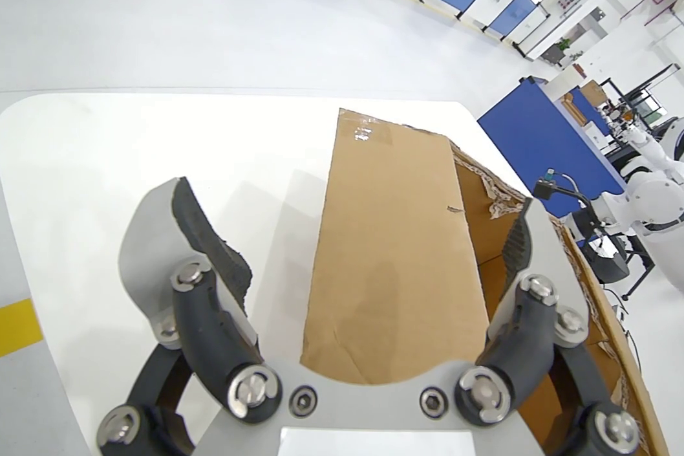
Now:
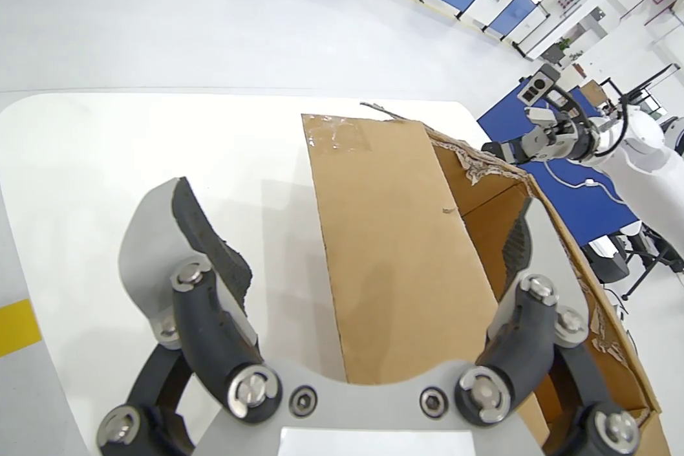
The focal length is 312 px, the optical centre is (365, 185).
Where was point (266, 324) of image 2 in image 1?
[265, 324]
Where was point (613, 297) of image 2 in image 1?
[613, 297]
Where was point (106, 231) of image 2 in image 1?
[106, 231]
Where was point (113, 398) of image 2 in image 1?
[113, 397]
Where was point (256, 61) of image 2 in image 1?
[257, 61]
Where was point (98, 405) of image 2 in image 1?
[98, 404]
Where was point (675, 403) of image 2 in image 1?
[674, 404]
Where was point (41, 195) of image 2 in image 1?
[41, 195]
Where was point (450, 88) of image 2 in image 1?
[450, 88]
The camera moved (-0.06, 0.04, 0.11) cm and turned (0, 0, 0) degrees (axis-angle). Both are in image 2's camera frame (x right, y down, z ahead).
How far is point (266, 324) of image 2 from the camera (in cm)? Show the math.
In image 1: (265, 324)
Lens distortion: small
Corrected for the turn = (265, 324) rotated by (0, 0, 0) degrees = (265, 324)
Shift in x = 265 − 266 = -1 px, too small to triangulate
Depth by eye ≈ 27.1 cm
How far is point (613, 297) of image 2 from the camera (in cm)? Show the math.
In image 1: (613, 297)
Lens distortion: too large to triangulate
Depth by eye ≈ 274.4 cm
